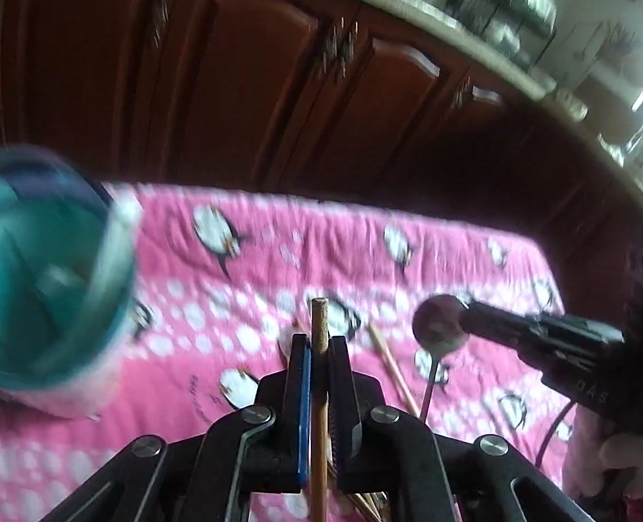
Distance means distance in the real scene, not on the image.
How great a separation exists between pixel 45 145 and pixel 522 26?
190.2 cm

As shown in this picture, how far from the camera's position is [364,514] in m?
0.223

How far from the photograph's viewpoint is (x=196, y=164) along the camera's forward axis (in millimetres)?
899

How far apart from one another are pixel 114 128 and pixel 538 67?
176.2 centimetres

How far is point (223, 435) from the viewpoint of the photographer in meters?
0.071

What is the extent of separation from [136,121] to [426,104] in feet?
2.629

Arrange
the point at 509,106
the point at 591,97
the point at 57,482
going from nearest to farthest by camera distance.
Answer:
the point at 57,482 → the point at 509,106 → the point at 591,97

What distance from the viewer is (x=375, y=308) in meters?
0.359

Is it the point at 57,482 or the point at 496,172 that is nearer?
the point at 57,482

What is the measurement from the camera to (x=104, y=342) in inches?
5.31

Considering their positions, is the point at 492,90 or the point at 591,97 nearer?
the point at 492,90

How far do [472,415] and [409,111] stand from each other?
34.52 inches

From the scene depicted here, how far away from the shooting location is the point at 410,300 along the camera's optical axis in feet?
1.263

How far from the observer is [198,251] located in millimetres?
283

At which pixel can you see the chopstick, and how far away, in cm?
(319,405), 10.7 cm

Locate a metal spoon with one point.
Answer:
(437,330)

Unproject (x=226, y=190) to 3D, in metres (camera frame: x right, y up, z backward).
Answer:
(-0.280, 0.211, -1.010)

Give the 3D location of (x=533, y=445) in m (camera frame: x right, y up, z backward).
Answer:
(0.253, -0.219, -0.324)

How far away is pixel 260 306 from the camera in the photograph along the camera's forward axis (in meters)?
0.305
